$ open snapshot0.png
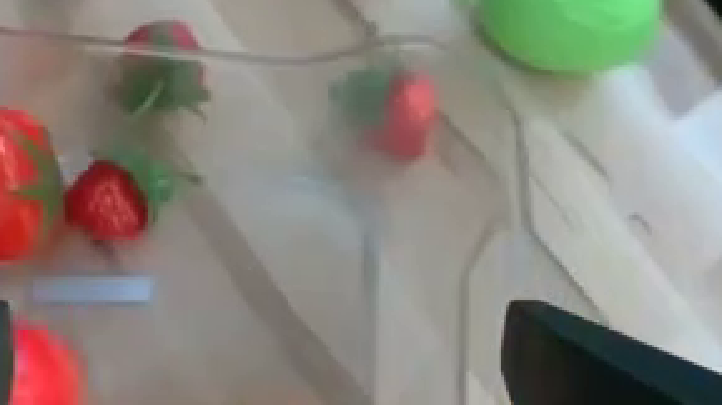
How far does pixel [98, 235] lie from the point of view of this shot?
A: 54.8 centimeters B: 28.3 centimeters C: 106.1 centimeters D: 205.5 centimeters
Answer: B
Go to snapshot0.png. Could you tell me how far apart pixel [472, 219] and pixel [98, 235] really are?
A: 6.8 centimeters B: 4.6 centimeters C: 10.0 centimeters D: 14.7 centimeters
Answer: D
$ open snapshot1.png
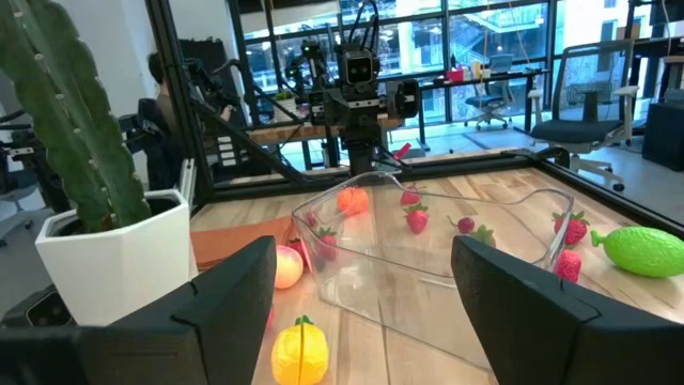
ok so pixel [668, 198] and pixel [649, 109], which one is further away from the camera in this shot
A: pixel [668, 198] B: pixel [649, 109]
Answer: B
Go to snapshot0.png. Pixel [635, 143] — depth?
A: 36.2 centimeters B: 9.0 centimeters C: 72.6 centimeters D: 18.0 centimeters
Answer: A
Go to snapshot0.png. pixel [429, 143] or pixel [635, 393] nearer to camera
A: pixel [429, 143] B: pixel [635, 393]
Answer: B
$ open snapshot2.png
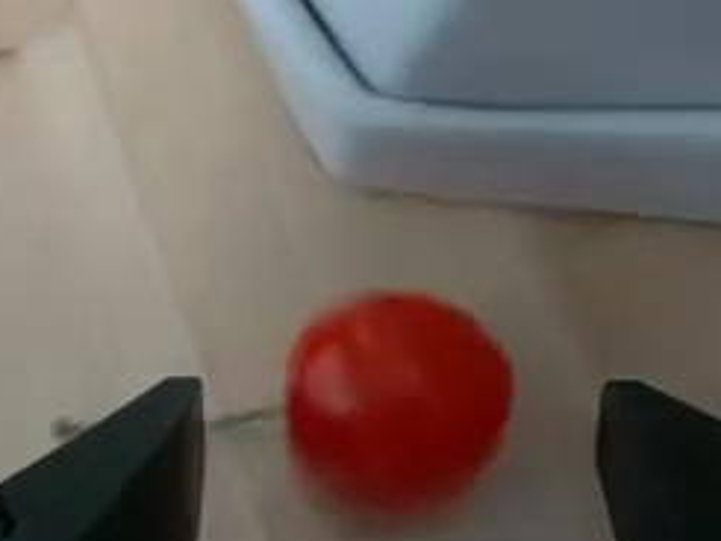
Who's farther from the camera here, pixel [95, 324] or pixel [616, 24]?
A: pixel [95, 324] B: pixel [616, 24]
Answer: A
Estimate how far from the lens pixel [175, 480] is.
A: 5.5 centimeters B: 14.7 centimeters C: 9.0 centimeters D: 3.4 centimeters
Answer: C
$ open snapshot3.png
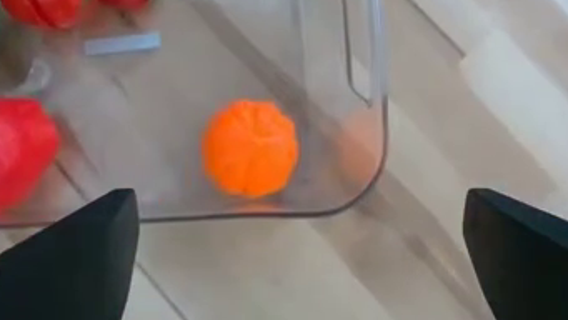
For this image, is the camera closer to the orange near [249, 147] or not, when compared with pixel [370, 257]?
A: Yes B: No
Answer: A
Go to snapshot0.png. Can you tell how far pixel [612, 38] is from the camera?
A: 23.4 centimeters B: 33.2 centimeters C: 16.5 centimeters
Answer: B
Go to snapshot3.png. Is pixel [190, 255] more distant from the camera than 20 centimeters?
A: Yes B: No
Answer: A
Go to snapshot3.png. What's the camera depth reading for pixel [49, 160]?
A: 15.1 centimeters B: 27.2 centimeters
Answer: B
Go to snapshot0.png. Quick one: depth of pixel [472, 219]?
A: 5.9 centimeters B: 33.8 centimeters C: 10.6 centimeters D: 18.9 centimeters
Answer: B
